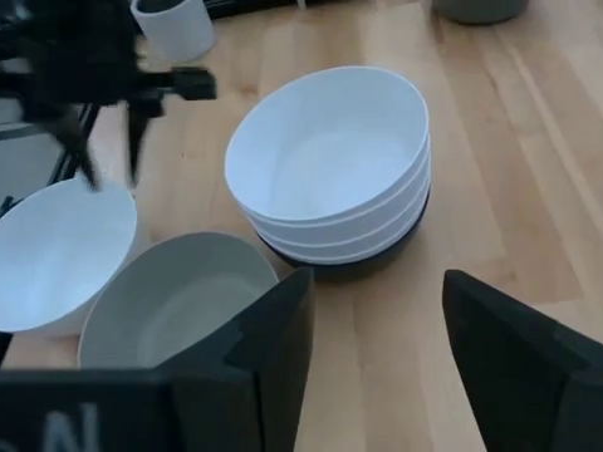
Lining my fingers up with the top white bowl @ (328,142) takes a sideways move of 2.2 centimetres left.
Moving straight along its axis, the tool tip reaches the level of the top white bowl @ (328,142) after 27.2 centimetres.
